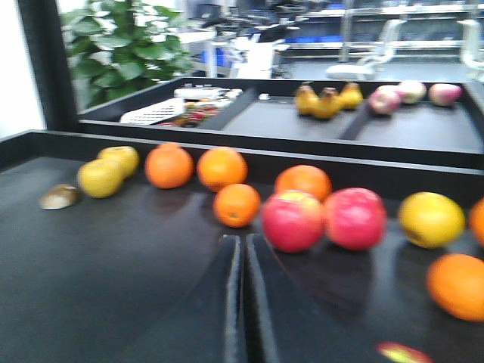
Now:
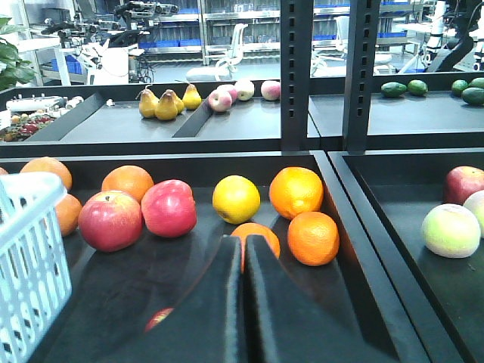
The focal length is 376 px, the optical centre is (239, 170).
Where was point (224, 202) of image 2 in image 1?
[418, 221]
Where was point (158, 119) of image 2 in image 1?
[314, 117]
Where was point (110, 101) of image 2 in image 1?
[264, 95]
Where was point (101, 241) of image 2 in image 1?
[284, 241]
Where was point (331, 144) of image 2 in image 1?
out of view
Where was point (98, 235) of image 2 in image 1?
[282, 234]
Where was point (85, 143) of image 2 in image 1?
[255, 136]
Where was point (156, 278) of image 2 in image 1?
[341, 293]
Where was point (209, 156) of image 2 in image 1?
[390, 165]
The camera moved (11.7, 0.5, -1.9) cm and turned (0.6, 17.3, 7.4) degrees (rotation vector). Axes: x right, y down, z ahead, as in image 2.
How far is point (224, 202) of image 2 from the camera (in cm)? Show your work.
Same point in image 1: (418, 221)
Lens distortion: small
Corrected for the turn = (418, 221) rotated by (-0.6, -17.3, -7.4) degrees = (298, 206)
Shift in x = 298 − 224 = 74 px
Pixels from centre = 298 − 239 = 59 px
Depth = (focal length × move right − pixels from centre × move ahead) ÷ shift = (376 × 11.7 − 59 × (-1.9)) ÷ 74 = (4399.2 − (-112.1)) ÷ 74 = 4511.3 ÷ 74 = 61.0 cm
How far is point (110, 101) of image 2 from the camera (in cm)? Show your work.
Same point in image 1: (264, 95)
Lens distortion: small
Corrected for the turn = (264, 95) rotated by (-0.6, -17.3, -7.4) degrees = (139, 102)
Shift in x = 139 − 110 = 29 px
Pixels from centre = 139 − 239 = -100 px
Depth = (focal length × move right − pixels from centre × move ahead) ÷ shift = (376 × 11.7 − (-100) × (-1.9)) ÷ 29 = (4399.2 − 190) ÷ 29 = 4209.2 ÷ 29 = 145.1 cm
